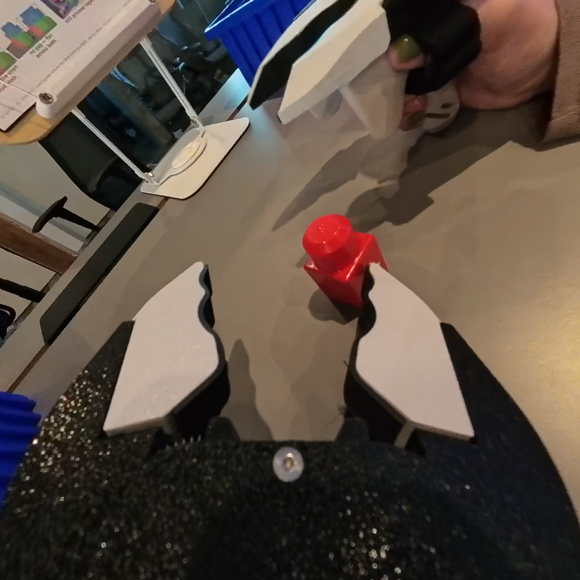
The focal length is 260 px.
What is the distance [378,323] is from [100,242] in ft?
1.798

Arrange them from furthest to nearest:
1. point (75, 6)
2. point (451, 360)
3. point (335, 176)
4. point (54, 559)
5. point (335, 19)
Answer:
point (75, 6) > point (335, 176) > point (335, 19) > point (451, 360) > point (54, 559)

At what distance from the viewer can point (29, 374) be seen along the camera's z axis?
0.349m

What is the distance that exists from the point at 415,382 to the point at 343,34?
13.9cm

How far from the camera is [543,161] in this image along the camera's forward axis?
0.154 meters

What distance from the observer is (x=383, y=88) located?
13.2 centimetres

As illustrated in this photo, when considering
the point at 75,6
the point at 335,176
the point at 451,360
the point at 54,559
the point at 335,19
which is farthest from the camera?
the point at 75,6

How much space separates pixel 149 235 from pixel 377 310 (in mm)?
380

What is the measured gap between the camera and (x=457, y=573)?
0.040 meters

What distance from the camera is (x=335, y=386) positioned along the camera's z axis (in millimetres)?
151

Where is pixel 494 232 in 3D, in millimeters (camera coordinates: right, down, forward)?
(115, -33, 148)

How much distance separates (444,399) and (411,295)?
4.4cm

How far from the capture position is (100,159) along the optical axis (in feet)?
4.195

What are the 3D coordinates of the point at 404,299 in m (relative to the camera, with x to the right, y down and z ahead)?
(0.044, 0.003, 0.100)

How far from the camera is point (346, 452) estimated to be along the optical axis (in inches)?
2.07

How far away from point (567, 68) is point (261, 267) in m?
0.218

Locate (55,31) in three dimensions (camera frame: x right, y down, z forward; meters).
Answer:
(-0.274, -0.302, 0.291)

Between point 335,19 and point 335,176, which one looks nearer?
point 335,19

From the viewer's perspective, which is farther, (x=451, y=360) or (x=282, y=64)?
(x=282, y=64)

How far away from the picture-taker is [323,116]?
0.631 ft

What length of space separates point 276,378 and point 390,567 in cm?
13.4

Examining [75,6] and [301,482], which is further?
[75,6]

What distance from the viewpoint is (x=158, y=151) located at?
3.361 m
